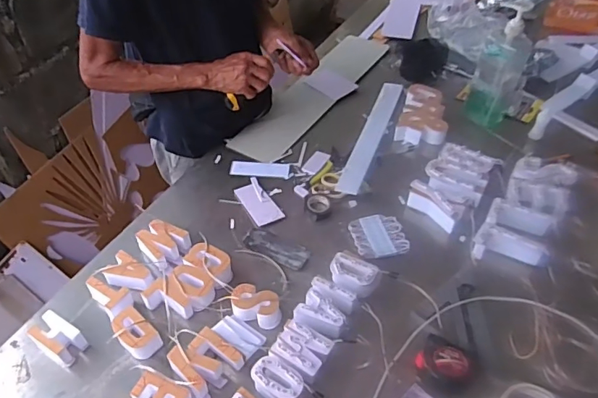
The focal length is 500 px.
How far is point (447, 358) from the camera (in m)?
0.78
